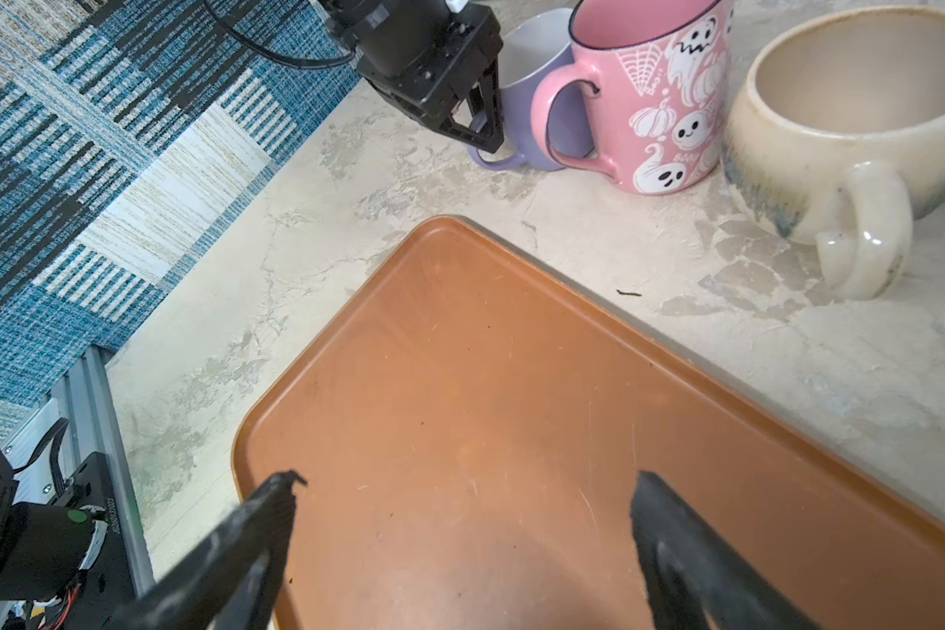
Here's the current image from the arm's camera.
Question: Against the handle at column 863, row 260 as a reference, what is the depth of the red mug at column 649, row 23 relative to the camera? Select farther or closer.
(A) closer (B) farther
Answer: (B)

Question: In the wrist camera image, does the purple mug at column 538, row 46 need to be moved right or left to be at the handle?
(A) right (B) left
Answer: (A)

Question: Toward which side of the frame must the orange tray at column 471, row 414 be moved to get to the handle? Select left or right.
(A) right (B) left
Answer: (A)

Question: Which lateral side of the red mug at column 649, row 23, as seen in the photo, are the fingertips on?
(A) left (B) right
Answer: (A)

